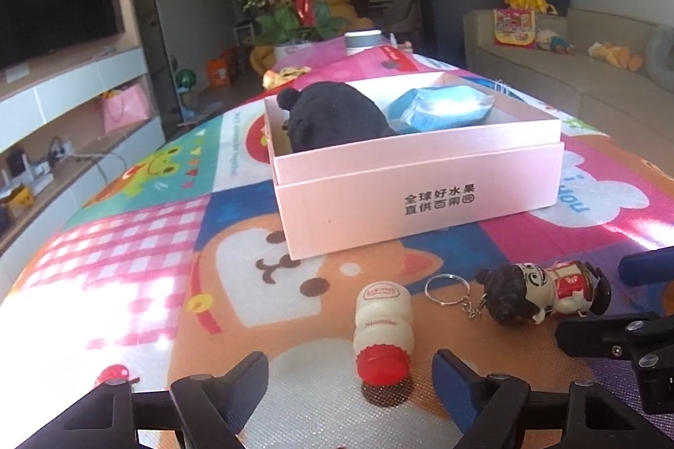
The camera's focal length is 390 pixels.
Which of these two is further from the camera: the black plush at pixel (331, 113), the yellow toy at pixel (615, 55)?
The yellow toy lies farther out.
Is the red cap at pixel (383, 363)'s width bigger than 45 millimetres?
no
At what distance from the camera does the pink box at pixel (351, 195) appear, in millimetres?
221 millimetres.
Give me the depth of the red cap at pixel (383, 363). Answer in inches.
Its depth is about 5.9 inches.
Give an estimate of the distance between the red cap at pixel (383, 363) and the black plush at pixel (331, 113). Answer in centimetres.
~16.9 centimetres
